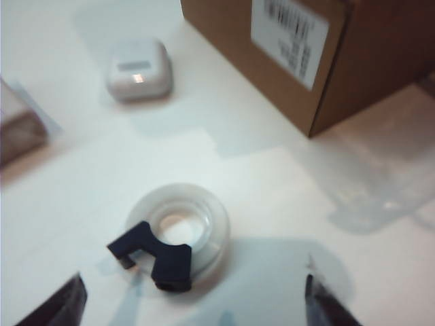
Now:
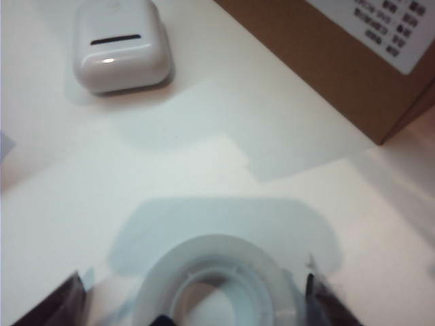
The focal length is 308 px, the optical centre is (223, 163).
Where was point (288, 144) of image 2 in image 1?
[245, 136]
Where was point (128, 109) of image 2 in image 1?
[139, 111]
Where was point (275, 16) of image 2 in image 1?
[242, 51]
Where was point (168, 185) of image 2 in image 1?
[160, 158]
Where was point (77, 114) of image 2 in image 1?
[105, 113]
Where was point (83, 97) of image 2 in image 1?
[110, 103]
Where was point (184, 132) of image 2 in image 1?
[175, 127]
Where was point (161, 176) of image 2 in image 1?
[156, 153]
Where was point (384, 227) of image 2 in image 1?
[302, 190]
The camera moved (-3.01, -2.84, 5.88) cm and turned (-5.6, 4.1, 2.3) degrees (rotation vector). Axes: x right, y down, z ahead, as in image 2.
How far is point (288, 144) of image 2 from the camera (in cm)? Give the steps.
Match in image 1: (245, 136)
Lens distortion: small
Without the rotation = (245, 136) rotated by (5.6, -4.1, -2.3) degrees = (221, 105)
Parallax in x = 221 − 288 = -67 px
Pixels from centre = 221 − 223 = -2 px
Depth = (focal length × move right − pixels from centre × move ahead) ÷ parallax = (308 × (-3.01) − (-2) × 5.88) ÷ (-67) = (-927.08 − (-11.76)) ÷ (-67) = -915.32 ÷ (-67) = 13.7 cm
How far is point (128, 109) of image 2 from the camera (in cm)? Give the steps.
Match in image 1: (139, 111)
Lens distortion: small
Without the rotation = (139, 111) rotated by (5.6, -4.1, -2.3) degrees = (110, 82)
Parallax in y = 82 − 109 = -27 px
Pixels from centre = 82 − 163 = -81 px
Depth = (focal length × move down − pixels from centre × move ahead) ÷ parallax = (308 × (-2.84) − (-81) × 5.88) ÷ (-27) = (-874.72 − (-476.28)) ÷ (-27) = -398.44 ÷ (-27) = 14.8 cm
